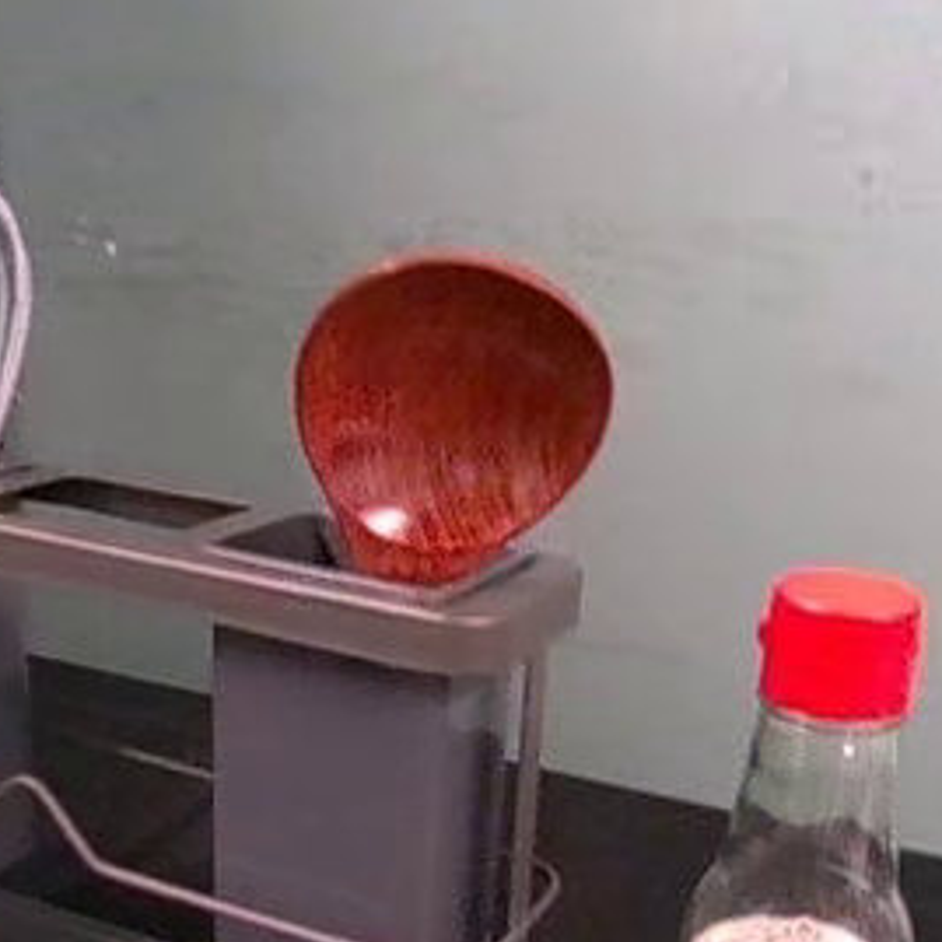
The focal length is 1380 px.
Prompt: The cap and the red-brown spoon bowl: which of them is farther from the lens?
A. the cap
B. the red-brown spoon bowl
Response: B

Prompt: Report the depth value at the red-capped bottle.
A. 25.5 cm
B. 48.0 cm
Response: A

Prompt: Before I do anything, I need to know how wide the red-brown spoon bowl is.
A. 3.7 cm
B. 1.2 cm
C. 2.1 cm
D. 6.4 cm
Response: D

